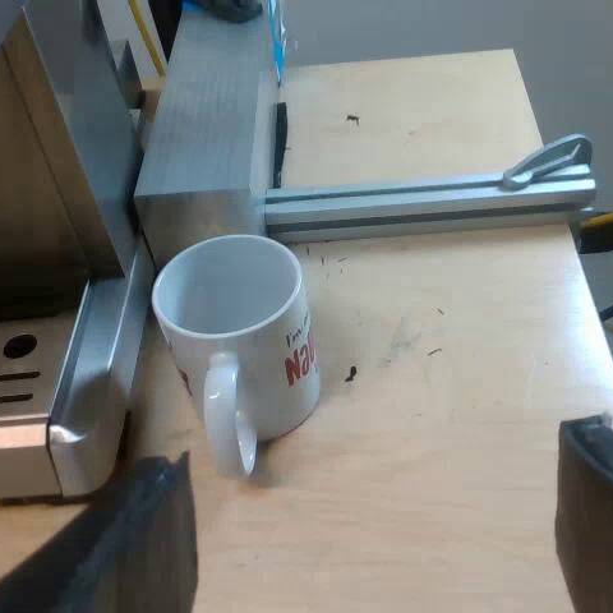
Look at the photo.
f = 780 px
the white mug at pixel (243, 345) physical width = 75 millimeters
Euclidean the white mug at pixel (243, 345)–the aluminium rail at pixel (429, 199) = 219 millimeters
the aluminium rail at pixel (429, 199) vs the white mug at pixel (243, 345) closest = the white mug
